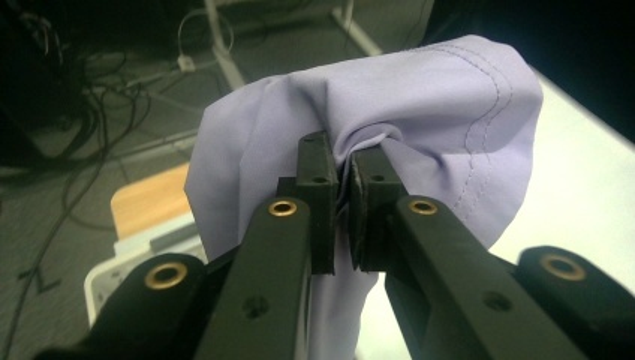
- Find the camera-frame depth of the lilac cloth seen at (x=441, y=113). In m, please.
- approximately 0.111 m
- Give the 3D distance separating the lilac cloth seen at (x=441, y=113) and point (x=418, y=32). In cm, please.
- approximately 202.2 cm
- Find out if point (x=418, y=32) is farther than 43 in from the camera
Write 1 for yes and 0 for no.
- 1
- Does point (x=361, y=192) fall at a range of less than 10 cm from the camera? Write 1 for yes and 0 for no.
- 1
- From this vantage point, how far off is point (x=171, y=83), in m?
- approximately 1.548 m
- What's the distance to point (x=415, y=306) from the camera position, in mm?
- approximately 70 mm
